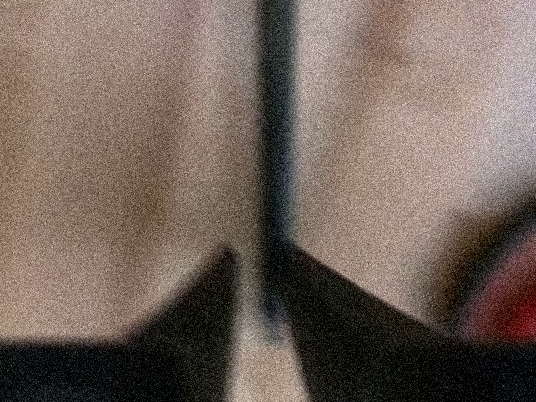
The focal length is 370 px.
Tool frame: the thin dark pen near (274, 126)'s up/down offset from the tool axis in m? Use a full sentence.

The vertical component of the thin dark pen near (274, 126)'s offset from the gripper axis, in the wrist image, is 0.037 meters up.

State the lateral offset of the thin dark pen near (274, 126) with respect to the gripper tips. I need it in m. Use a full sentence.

Laterally, the thin dark pen near (274, 126) lies away from the gripper tips by 0.002 meters to the right.

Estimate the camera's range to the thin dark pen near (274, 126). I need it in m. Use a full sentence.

Measured from the camera, the thin dark pen near (274, 126) is 0.106 meters away.

